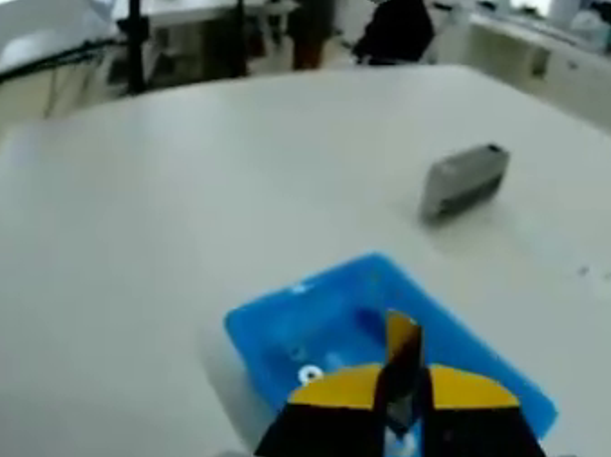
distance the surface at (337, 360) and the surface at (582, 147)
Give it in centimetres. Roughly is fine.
approx. 67 cm
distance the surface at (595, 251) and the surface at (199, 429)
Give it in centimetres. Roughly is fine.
approx. 44 cm
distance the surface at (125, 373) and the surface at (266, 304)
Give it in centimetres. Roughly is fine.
approx. 12 cm
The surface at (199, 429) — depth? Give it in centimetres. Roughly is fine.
approx. 22 cm
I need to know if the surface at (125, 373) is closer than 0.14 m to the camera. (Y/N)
N
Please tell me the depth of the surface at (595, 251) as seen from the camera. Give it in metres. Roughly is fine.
approx. 0.35 m
